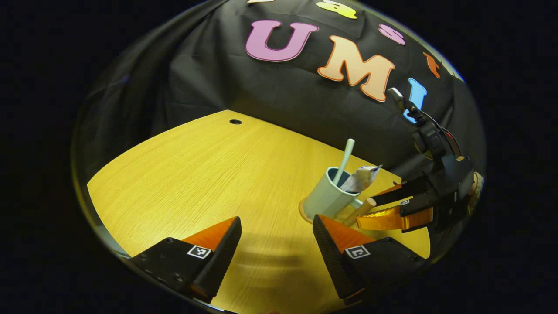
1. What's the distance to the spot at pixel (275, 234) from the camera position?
0.200 meters
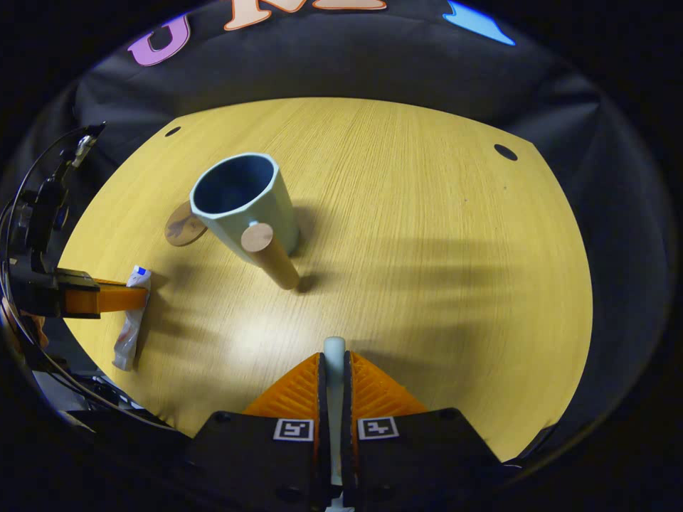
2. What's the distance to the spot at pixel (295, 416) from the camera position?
0.069 meters
